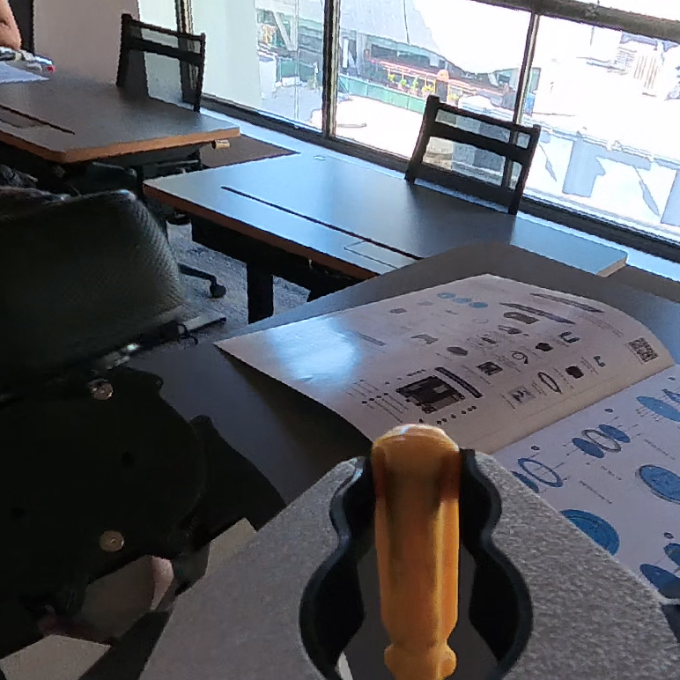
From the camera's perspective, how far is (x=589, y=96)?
3672 mm

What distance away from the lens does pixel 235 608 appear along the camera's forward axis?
0.091m

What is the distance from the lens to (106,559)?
184 millimetres

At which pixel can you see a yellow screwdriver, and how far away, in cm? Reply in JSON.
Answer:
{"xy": [417, 562], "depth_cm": 14.0}

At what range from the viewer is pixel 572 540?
10.0 cm
